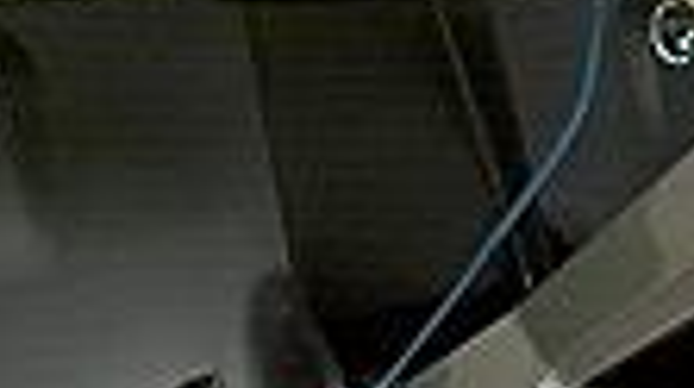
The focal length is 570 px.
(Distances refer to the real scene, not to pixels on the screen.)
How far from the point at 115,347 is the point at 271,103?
0.183 meters

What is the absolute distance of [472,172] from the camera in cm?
44.9

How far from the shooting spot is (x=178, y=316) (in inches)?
12.33

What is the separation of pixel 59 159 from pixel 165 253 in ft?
0.257

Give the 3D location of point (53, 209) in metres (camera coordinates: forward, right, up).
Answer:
(0.298, -0.160, -0.009)

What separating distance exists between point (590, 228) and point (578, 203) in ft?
0.067

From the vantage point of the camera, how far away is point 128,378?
0.303 m

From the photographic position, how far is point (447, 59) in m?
0.464

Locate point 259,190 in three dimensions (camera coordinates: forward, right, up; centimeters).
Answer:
(33.8, -5.3, 0.2)

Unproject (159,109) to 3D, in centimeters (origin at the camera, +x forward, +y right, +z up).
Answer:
(32.3, -11.0, 5.0)

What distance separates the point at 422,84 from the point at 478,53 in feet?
0.166

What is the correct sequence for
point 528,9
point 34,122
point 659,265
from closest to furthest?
point 659,265
point 34,122
point 528,9

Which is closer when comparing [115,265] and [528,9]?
[115,265]

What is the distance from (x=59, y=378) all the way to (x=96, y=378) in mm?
19

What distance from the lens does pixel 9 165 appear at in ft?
0.951

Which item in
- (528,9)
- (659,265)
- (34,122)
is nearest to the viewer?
(659,265)

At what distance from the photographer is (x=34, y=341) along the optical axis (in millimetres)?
290

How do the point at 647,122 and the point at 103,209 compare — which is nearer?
the point at 103,209

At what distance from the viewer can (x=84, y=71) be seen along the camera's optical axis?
309mm

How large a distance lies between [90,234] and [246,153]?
0.326 ft

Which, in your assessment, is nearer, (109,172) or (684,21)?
(109,172)

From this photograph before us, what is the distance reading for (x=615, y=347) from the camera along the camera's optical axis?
22.0cm

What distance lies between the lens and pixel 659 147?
488 millimetres
